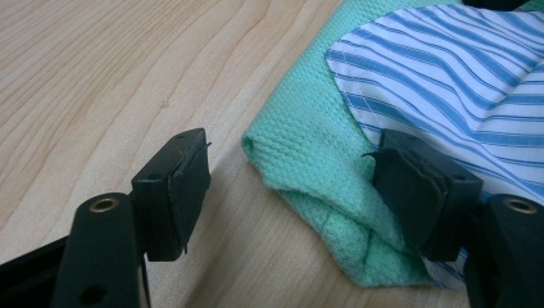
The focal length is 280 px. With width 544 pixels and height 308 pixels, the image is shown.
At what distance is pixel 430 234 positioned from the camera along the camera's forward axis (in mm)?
66

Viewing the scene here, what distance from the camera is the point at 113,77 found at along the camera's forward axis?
0.416 ft

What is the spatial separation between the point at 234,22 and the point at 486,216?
0.14m

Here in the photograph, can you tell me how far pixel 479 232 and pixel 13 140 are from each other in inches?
6.29

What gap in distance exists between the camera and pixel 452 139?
0.292ft

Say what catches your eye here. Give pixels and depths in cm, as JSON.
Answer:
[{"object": "green cloth", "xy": [308, 128], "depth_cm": 9.1}, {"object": "striped cloth", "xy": [449, 77], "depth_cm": 10.2}]

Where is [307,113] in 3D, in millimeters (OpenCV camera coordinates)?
(12, -14, 94)

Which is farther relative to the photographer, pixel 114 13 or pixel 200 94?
pixel 114 13

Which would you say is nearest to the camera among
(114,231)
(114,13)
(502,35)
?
(114,231)

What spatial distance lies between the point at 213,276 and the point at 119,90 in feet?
0.30

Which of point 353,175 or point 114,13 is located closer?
point 353,175

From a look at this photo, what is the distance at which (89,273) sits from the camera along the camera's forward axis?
1.92 inches

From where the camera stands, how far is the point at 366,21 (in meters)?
0.12

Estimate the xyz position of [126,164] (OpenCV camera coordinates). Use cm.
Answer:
(-5.7, 0.4, 10.8)

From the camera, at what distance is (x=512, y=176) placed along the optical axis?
3.24 inches

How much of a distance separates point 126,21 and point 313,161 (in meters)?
0.13

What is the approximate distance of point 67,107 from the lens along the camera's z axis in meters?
0.12

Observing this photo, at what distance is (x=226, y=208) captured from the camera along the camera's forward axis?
102 mm
